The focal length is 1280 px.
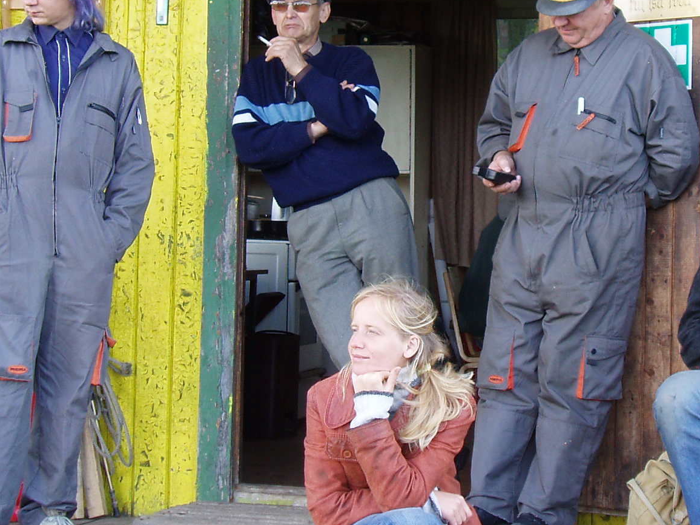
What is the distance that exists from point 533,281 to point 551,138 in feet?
1.43

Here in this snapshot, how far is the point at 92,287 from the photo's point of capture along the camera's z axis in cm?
375

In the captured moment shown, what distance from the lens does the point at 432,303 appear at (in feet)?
9.64

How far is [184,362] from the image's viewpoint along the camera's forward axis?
181 inches

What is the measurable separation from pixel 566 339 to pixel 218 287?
1.37 m

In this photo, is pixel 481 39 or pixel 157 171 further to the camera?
pixel 481 39

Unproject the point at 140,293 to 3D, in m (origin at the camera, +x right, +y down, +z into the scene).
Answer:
(-0.75, 0.11, 4.64)

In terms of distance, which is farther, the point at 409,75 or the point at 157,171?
the point at 409,75

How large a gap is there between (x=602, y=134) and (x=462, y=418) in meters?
1.20

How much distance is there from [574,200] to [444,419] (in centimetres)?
112

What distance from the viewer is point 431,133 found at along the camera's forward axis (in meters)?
8.13

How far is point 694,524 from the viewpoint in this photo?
10.7 ft

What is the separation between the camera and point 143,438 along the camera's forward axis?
461 cm

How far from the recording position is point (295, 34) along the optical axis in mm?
4259

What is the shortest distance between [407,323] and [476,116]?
5355mm

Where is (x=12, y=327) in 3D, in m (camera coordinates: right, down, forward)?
(-0.94, 0.18, 3.64)

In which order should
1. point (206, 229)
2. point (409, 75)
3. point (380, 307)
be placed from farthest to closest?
1. point (409, 75)
2. point (206, 229)
3. point (380, 307)

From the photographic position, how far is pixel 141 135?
389cm

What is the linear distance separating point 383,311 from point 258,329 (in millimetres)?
4147

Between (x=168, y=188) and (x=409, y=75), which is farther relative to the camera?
(x=409, y=75)

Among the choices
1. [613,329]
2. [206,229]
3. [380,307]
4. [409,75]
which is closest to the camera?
[380,307]

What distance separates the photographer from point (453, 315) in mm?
6238

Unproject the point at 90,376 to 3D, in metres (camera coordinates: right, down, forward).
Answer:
(-0.75, 0.33, 3.76)
